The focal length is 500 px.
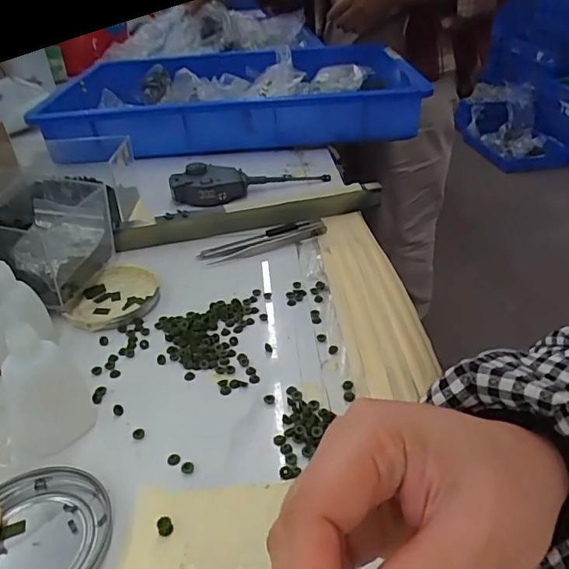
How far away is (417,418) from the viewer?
173mm

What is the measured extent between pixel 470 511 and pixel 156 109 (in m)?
0.620

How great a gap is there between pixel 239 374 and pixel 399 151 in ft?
2.775

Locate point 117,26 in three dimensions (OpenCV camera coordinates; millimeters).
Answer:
(-389, -602, 1176)

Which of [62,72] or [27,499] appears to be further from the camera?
[62,72]

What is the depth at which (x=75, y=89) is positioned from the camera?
828 mm

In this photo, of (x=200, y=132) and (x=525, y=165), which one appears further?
(x=525, y=165)

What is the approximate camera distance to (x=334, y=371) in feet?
1.148

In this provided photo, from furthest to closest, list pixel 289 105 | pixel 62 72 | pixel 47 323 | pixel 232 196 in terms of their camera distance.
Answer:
pixel 62 72 → pixel 289 105 → pixel 232 196 → pixel 47 323

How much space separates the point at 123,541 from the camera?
254mm

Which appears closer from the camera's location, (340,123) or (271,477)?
(271,477)

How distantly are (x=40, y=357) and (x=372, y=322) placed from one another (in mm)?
228

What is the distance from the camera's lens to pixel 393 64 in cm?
84.4

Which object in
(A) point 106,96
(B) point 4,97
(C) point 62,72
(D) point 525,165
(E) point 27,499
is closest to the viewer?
(E) point 27,499

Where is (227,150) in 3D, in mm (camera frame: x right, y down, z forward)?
(-83, -194, 730)

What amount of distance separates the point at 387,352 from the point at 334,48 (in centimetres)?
81.3

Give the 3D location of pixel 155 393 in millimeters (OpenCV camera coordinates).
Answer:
(-87, 74, 341)

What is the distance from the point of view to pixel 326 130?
0.703 metres

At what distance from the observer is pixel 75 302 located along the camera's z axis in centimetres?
42.3

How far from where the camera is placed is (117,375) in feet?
1.168

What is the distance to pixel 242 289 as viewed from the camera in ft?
1.667

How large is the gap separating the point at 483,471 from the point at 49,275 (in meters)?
0.345

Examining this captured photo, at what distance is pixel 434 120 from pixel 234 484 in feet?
3.221
